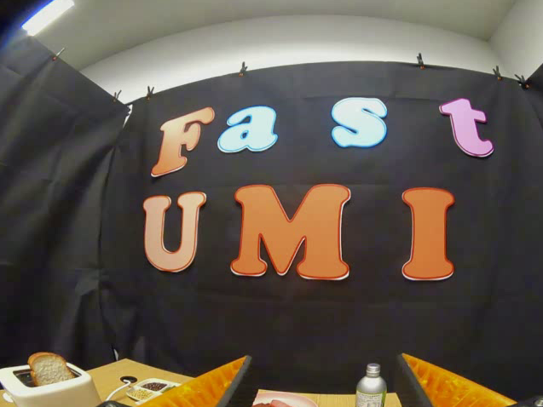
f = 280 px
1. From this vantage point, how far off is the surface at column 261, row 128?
roughly 41.3 in
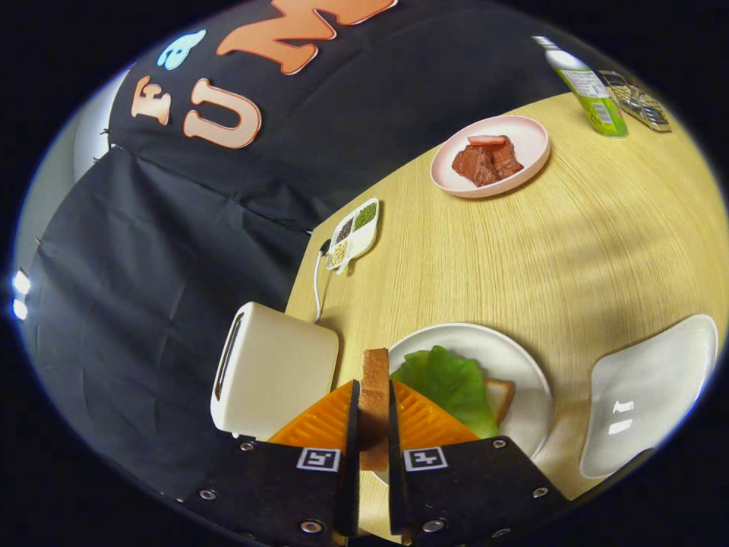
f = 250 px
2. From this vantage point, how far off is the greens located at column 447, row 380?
roughly 7.0 in
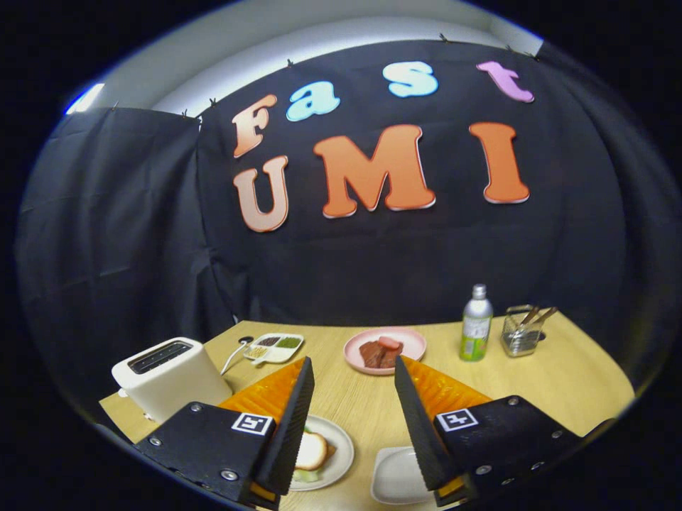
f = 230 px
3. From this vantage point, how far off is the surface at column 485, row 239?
roughly 23.4 in
